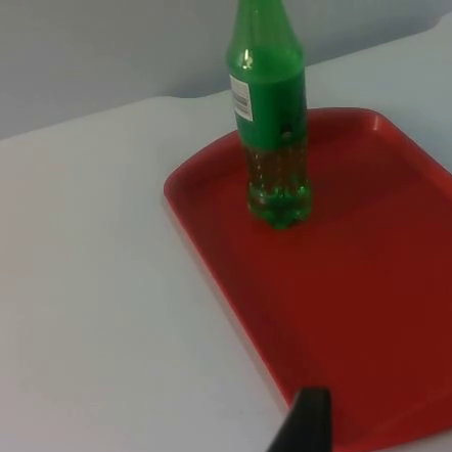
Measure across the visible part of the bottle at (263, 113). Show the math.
True size ≈ 5.6 cm
Edge pixels: (235, 115), (304, 111)
Apparent size = √((304 - 235)² + (115 - 111)²) = 69 px
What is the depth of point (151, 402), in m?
0.467
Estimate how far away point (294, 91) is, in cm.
48.5
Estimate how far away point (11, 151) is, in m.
0.689
